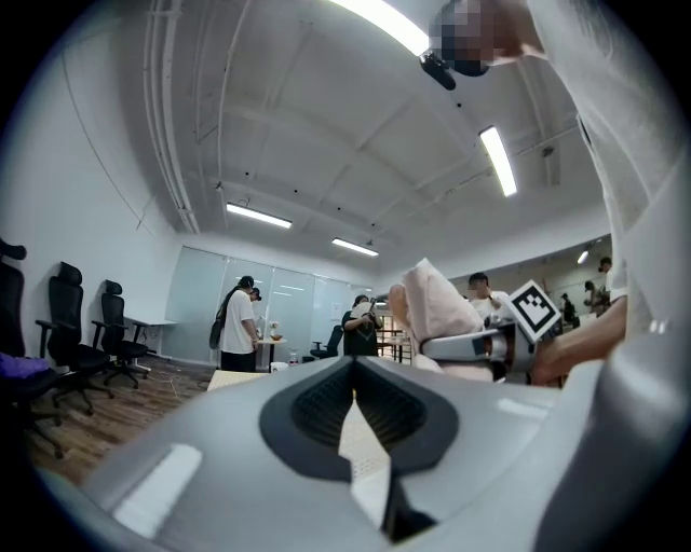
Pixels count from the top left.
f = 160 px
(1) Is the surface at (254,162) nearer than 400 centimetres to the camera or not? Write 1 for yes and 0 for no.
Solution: 1
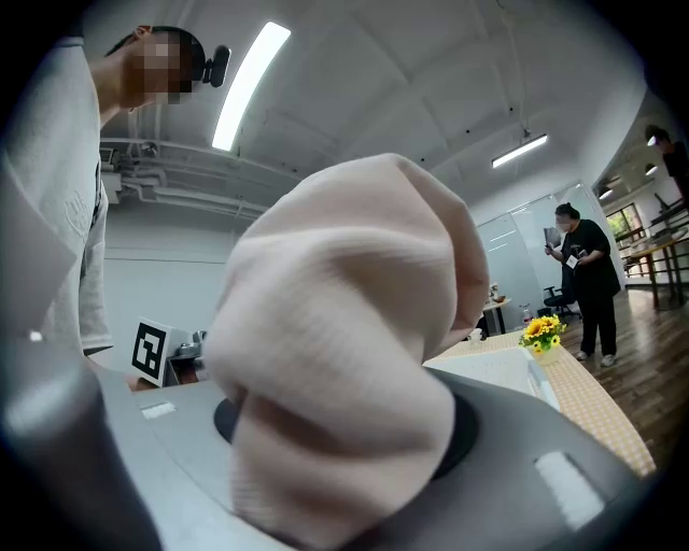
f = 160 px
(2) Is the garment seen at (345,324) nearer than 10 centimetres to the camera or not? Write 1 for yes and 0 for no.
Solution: 1
